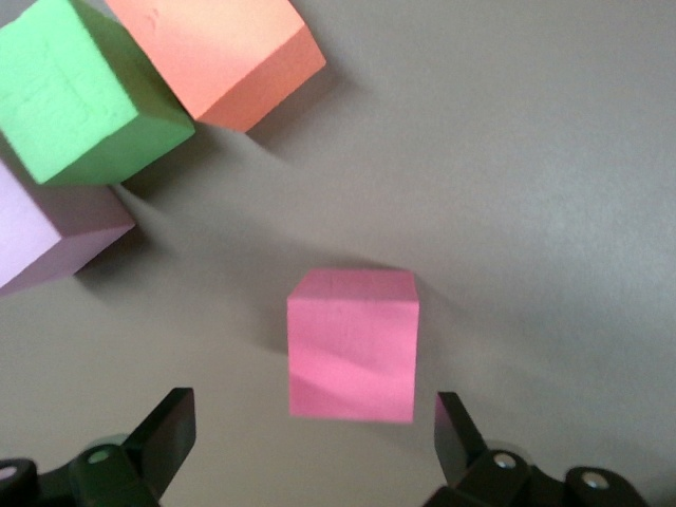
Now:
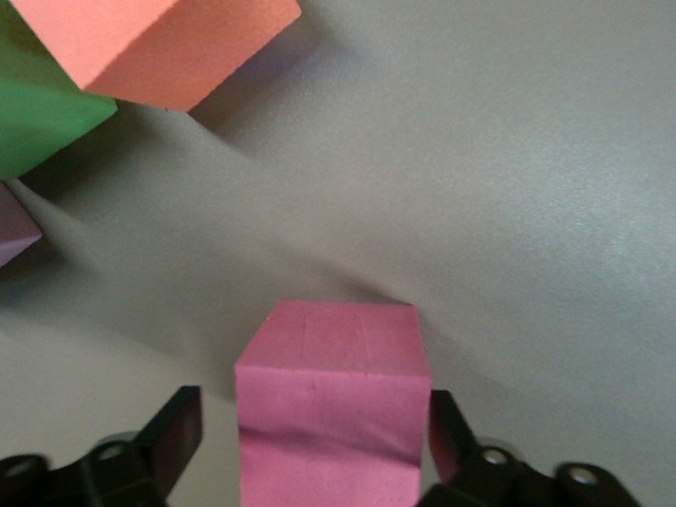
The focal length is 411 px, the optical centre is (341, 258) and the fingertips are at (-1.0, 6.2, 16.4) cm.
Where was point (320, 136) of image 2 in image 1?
[339, 148]
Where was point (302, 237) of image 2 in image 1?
[327, 221]
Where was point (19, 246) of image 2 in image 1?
[117, 233]
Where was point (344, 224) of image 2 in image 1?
[358, 210]
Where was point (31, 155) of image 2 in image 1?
[134, 166]
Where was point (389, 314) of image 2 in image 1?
[392, 274]
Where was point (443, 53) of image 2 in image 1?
[425, 88]
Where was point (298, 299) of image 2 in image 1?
[325, 268]
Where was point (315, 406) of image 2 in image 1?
[342, 324]
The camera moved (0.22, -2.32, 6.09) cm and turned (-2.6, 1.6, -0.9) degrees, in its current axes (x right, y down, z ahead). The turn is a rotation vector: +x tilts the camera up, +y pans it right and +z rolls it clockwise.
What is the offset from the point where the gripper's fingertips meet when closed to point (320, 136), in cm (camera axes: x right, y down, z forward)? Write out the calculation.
Same point in image 1: (339, 148)
Lens distortion: small
Without the rotation = (339, 148) rotated by (2.6, -1.6, 0.9) degrees = (329, 128)
Disparity in x = 329 - 320 = 9 px, too small to triangulate
Estimated depth ≈ 16.1 cm
Right of the camera = (x - centre x) · depth / focal length = (320 - 341) · 16.1 / 411 = -0.8 cm
Down from the camera = (y - centre y) · depth / focal length = (136 - 258) · 16.1 / 411 = -4.8 cm
From the fingertips = (right, down, depth) - fingertips = (-0.8, -4.8, 16.1) - (-1.0, 6.2, 16.4) = (0.2, -11.0, -0.3) cm
Between the fingers? no
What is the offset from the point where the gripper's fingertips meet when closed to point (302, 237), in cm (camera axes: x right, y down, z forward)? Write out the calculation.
Same point in image 1: (327, 221)
Lens distortion: small
Without the rotation = (327, 221) rotated by (2.6, -1.6, 0.9) degrees = (316, 202)
Disparity in y = 202 - 237 = -35 px
Pixels from centre = 202 - 258 = -56 px
Depth = (focal length · move down - pixels from centre · move ahead) / disparity = (411 · (-2.32) - (-56) · 6.09) / (-35) = (-953.52 - (-341.04)) / (-35) = -612.48 / (-35) = 17.5 cm
Right of the camera = (x - centre x) · depth / focal length = (302 - 341) · 17.5 / 411 = -1.7 cm
Down from the camera = (y - centre y) · depth / focal length = (237 - 258) · 17.5 / 411 = -0.9 cm
From the fingertips = (right, down, depth) - fingertips = (-1.7, -0.9, 17.5) - (-1.0, 6.2, 16.4) = (-0.7, -7.1, 1.1) cm
Between the fingers? no
